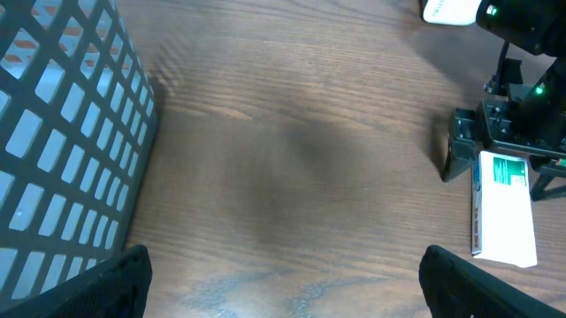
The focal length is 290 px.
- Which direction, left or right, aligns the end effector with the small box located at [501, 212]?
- right
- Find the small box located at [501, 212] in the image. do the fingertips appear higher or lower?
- lower
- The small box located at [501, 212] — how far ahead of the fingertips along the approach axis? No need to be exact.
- 7 inches
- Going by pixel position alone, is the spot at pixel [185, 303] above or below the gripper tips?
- below
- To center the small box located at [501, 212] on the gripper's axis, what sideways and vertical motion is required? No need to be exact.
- 9 inches to the right and 5 inches down
